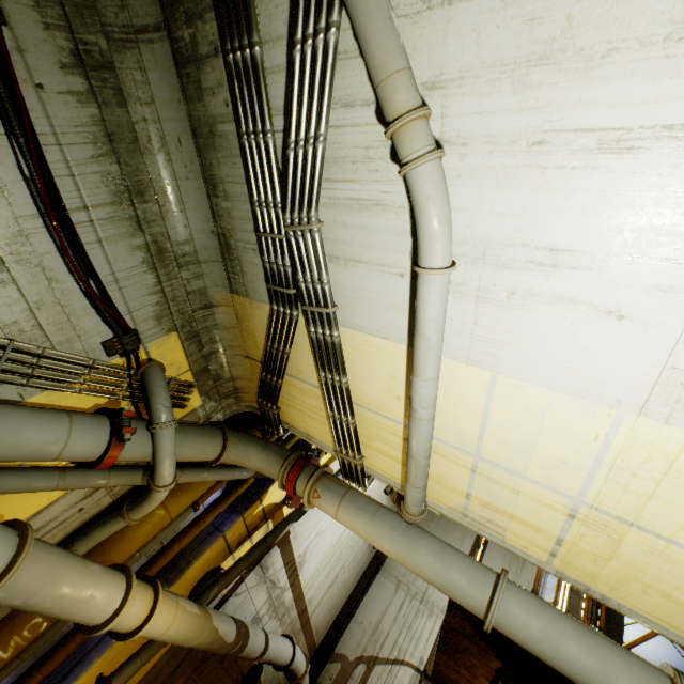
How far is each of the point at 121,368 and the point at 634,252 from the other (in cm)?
497

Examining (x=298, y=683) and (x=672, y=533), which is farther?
(x=298, y=683)

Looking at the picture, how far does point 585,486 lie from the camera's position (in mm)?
2873

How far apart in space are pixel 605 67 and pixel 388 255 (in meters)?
1.69

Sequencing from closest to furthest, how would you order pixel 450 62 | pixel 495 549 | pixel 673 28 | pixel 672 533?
pixel 673 28
pixel 450 62
pixel 672 533
pixel 495 549

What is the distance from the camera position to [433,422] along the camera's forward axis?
336cm

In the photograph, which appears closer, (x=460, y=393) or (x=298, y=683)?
(x=460, y=393)

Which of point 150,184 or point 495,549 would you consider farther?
point 495,549

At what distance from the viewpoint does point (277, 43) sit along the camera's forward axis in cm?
273

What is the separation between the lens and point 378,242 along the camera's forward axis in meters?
2.99

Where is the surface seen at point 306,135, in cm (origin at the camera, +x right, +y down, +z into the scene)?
(-30, -171, 282)

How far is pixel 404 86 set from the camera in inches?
83.3

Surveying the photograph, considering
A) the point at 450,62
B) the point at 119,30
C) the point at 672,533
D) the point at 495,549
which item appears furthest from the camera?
the point at 495,549

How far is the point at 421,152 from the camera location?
2.21m

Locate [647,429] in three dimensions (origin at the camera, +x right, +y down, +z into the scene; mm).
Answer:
(2133, 609, 2391)

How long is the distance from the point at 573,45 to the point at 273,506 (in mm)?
8387

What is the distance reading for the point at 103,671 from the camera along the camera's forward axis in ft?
17.1

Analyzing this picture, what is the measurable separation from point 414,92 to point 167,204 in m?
3.25

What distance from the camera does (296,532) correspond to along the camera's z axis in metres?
8.91

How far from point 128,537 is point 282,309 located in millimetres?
3826

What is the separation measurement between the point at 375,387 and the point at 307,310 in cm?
115

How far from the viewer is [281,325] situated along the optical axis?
425 centimetres

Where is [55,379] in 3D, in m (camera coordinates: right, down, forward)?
(-3.07, 0.41, 3.65)
